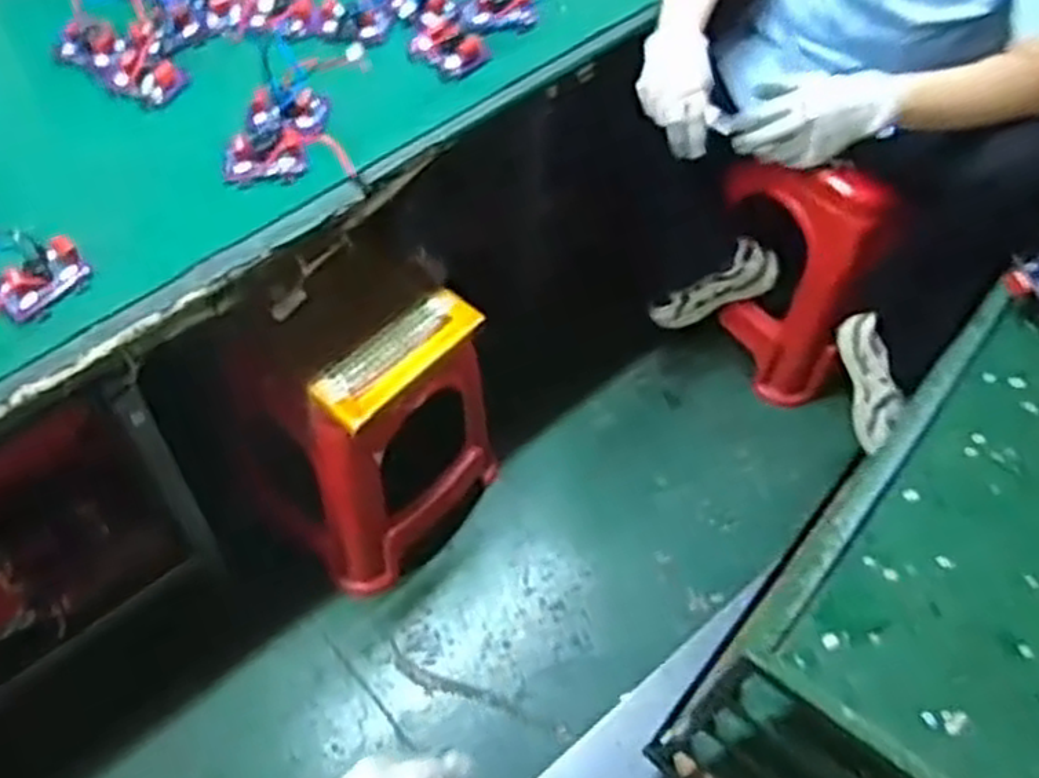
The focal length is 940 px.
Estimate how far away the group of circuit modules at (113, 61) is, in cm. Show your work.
Edge pixels: (68, 22), (181, 92)
Physical span ≈ 17.1 cm
Apparent span = √((181 - 68)² + (92 - 22)²) = 133 px
Distance = focal length · physical span / apparent span = 940 · 17.1 / 133 = 120.9 cm
